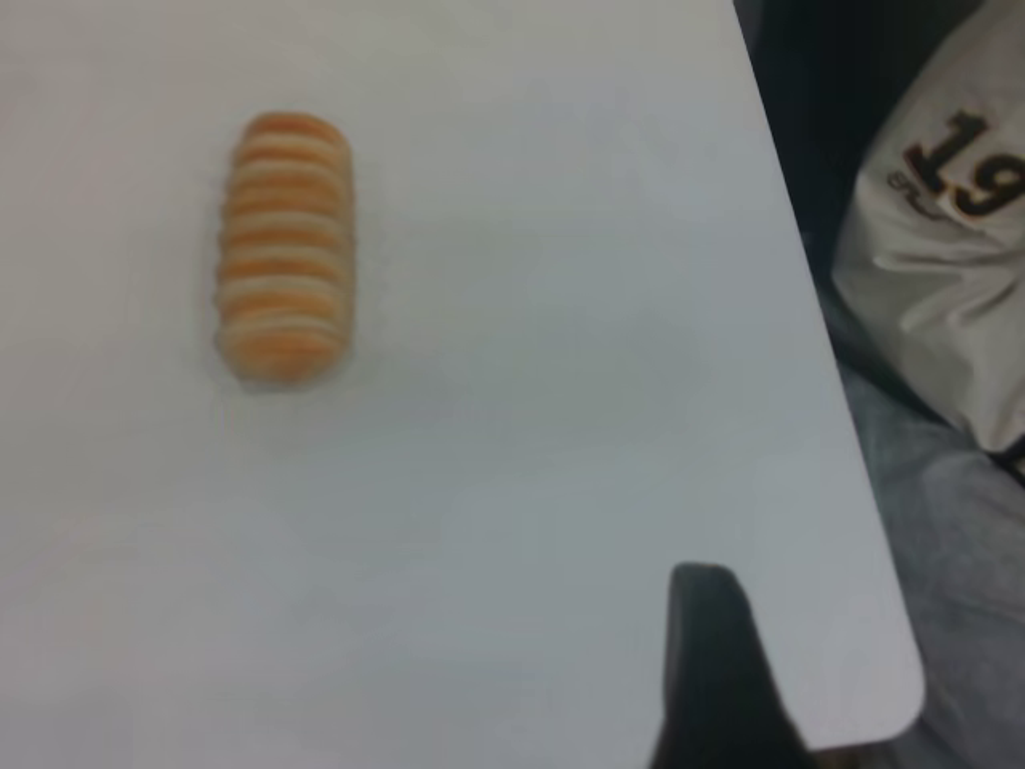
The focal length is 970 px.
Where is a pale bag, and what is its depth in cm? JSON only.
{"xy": [945, 241], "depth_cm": 66.2}
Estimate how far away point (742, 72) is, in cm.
60.2
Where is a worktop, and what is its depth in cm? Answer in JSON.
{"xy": [529, 402], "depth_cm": 48.7}
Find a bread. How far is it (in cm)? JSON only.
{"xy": [285, 244], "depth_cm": 45.8}
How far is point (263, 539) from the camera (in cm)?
43.9
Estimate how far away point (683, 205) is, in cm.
55.2
